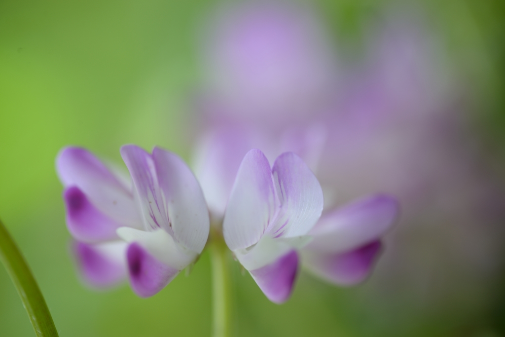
**How much distance separates the camera from the flower petal at (x=183, y=200) (millimetres)? Roughly is fine.**
48 millimeters

**In this picture, how far from the camera is the pair of blossoms (millimetres)? Roughly is fine.**
48 millimeters

**I'd like to know the distance between the purple flower at (x=271, y=218) and the flower petal at (x=183, y=200). Use millimetres. Roughly is fine.**
7 millimeters

**Tell me the distance between the camera and the purple flower at (x=271, y=218). Use millimetres. Roughly is fine.**
49 millimeters

**Camera-to-pixel (x=291, y=260) range (millimetres)? Roughly is fine.**
48 millimeters

